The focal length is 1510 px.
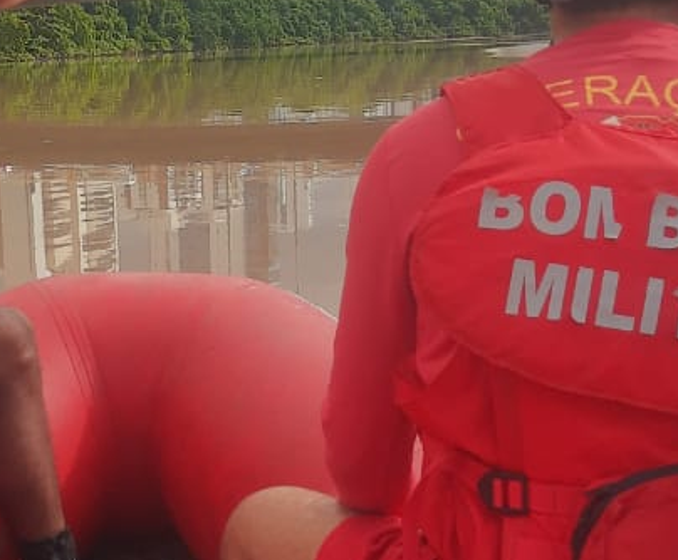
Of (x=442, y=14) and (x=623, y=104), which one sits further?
(x=442, y=14)

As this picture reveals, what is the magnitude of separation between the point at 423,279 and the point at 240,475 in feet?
4.80

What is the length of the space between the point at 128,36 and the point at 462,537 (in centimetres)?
5610

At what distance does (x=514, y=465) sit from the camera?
1611 mm

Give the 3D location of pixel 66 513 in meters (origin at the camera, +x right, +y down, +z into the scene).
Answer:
(-0.60, 0.52, 3.28)

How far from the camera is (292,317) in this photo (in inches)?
134

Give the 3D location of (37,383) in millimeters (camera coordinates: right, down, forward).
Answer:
(-597, 204, 2954)

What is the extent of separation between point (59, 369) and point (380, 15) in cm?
7376

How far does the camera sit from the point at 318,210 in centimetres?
976

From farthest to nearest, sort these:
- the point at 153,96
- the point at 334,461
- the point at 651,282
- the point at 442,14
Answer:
the point at 442,14, the point at 153,96, the point at 334,461, the point at 651,282

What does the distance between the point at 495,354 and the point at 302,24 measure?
6848 centimetres

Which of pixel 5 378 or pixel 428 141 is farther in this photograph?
pixel 5 378

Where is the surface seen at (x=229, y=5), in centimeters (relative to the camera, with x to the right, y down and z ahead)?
(-457, -1129, 6299)

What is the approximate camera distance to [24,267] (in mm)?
7642

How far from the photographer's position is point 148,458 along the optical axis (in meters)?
3.44

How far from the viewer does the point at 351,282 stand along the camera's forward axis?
5.89 feet

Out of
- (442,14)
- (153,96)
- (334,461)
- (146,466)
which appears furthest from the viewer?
(442,14)

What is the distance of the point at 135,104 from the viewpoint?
22.1 m

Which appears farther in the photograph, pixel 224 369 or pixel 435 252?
pixel 224 369

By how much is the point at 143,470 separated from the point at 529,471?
6.50ft

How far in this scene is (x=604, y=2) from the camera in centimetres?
181

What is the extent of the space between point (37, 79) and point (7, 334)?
30.7m

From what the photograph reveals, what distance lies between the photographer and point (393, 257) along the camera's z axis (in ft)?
5.72
